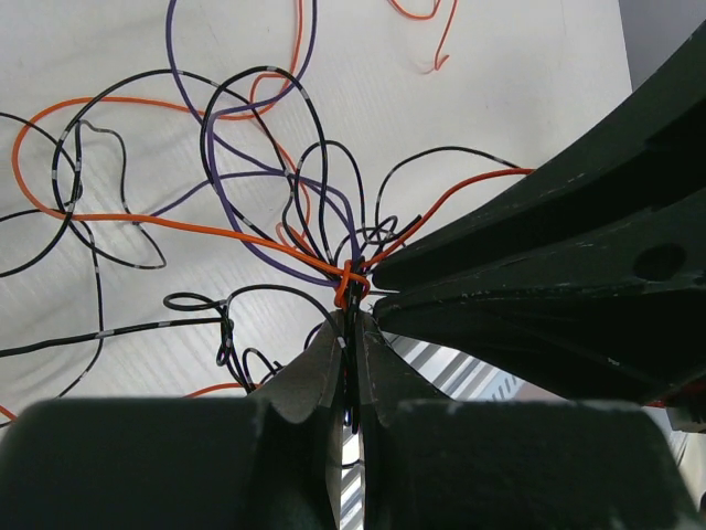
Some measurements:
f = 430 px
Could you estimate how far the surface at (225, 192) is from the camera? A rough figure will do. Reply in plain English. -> That's 23 centimeters.
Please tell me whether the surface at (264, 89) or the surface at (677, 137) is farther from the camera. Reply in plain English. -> It's the surface at (264, 89).
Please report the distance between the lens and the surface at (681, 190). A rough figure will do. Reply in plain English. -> Maybe 10 centimeters.
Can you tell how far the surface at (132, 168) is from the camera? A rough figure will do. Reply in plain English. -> Roughly 21 centimeters.
